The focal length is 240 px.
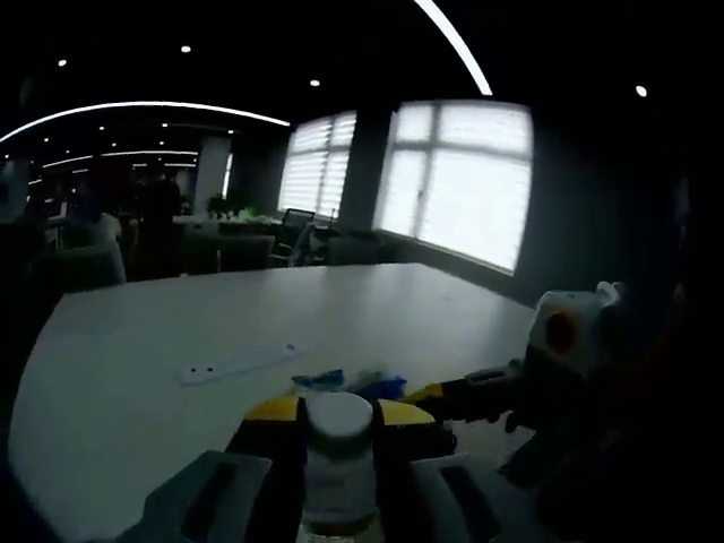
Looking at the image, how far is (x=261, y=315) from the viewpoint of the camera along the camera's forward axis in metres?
0.61

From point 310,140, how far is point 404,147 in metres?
2.05

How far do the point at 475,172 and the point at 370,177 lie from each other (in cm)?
132.7

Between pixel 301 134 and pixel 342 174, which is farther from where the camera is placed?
pixel 301 134

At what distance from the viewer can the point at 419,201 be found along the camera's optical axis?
7.997 feet

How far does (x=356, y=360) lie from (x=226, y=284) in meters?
0.54

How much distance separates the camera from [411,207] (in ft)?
8.26

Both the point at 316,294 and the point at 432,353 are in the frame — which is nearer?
the point at 432,353

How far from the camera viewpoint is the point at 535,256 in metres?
1.59

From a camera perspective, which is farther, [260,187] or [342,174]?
[260,187]

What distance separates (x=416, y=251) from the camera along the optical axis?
96.91 inches

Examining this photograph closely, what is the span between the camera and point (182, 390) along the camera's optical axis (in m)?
0.31

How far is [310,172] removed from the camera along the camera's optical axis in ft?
12.22

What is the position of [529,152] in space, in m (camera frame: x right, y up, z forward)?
(1.593, 1.196, 1.451)

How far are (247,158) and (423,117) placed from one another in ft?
13.29

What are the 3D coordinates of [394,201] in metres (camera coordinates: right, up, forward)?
(0.493, 0.984, 2.676)

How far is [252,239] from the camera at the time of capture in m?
1.09
